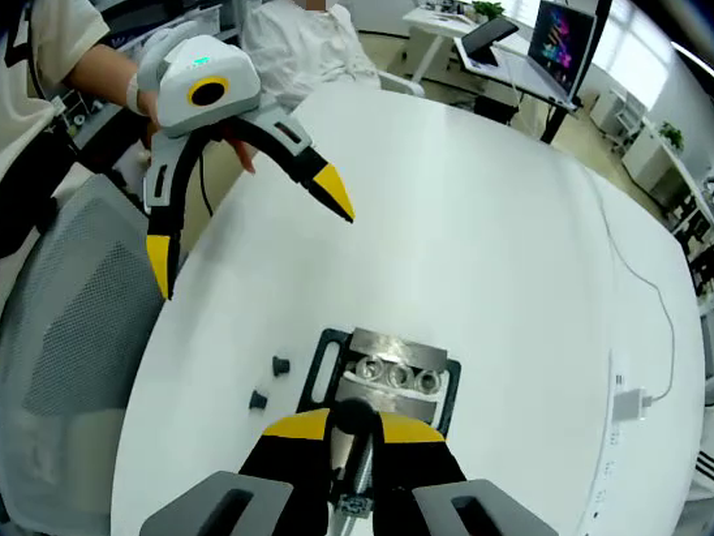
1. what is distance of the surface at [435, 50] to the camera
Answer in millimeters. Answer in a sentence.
As far as I can tell, the surface at [435, 50] is 1371 mm from the camera.
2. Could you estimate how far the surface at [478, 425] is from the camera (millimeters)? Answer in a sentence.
Looking through the camera, the surface at [478, 425] is about 211 mm away.
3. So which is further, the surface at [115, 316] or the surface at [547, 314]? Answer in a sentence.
Between the surface at [547, 314] and the surface at [115, 316], the one that lies farther from the camera is the surface at [547, 314].
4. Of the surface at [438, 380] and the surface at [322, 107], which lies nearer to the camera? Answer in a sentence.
Looking at the surface at [438, 380] and the surface at [322, 107], what sits nearer the lens is the surface at [438, 380].
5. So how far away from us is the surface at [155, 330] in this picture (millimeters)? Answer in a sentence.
The camera sees the surface at [155, 330] at a depth of 234 mm.
